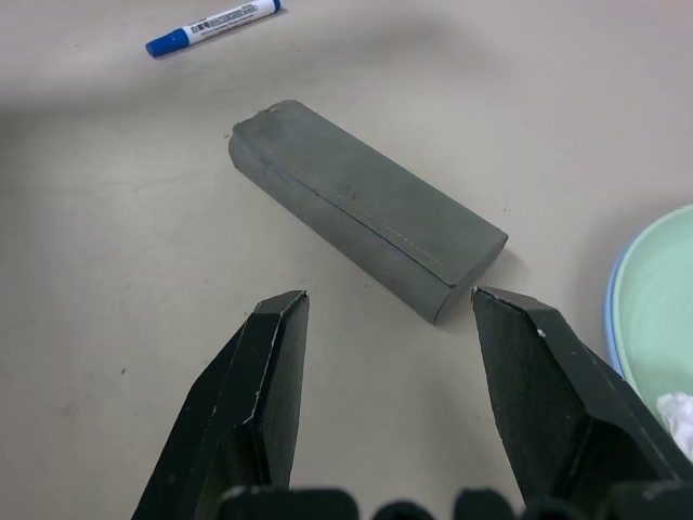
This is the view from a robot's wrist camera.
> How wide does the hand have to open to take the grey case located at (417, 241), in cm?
about 5.0 cm
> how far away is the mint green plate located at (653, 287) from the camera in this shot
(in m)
about 0.191 m
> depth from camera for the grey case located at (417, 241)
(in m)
about 0.181 m
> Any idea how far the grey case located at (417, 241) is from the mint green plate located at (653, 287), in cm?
about 11.1 cm
